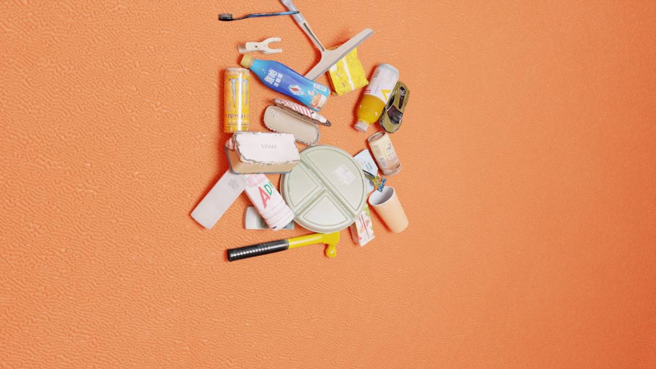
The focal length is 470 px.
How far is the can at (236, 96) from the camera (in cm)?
107.2
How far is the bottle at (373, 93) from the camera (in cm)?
125.3
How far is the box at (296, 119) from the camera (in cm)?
114.7
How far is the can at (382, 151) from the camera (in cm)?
129.8
